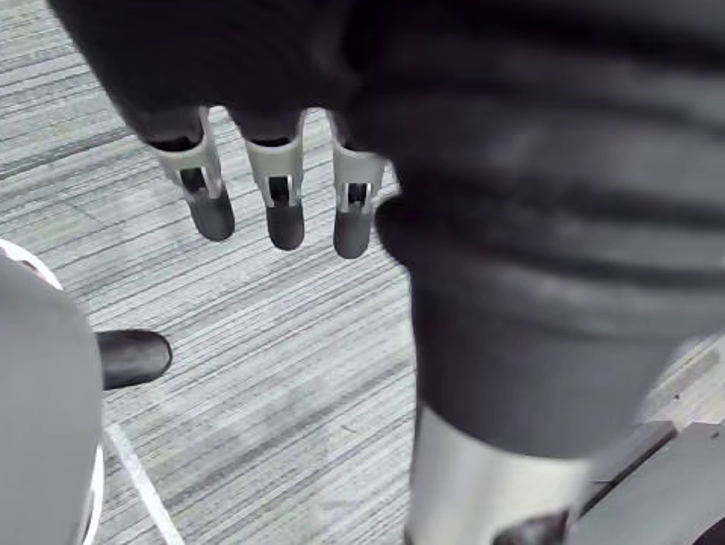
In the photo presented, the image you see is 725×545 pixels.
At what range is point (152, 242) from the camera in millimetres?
561

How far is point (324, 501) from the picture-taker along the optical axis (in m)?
0.588

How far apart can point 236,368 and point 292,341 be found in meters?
0.082

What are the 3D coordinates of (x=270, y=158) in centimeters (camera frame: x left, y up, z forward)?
(3.1, 3.7, 15.5)

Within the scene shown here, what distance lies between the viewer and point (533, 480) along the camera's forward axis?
6.1 cm

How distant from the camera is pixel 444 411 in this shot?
0.065 metres

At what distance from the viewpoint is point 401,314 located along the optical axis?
2.233 ft

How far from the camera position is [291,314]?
0.611 meters

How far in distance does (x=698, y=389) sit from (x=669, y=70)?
1.053m

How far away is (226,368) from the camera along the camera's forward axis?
0.564 m

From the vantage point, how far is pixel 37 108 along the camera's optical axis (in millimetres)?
535

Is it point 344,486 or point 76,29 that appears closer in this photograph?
point 76,29

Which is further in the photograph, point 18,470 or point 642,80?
point 18,470

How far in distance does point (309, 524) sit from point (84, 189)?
1.670ft

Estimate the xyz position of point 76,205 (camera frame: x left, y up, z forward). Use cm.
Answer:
(34.2, 7.9, 53.6)

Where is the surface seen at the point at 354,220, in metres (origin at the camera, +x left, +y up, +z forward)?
(0.003, 0.019, 0.178)

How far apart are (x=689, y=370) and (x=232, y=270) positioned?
2.789 ft

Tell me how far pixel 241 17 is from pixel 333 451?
60.7cm

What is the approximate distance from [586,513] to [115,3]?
0.793m

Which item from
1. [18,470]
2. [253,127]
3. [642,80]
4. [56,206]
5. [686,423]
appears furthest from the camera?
[686,423]

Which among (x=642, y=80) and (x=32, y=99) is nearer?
(x=642, y=80)

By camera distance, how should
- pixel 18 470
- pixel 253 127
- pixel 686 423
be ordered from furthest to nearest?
pixel 686 423 → pixel 253 127 → pixel 18 470

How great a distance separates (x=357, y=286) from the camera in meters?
0.659
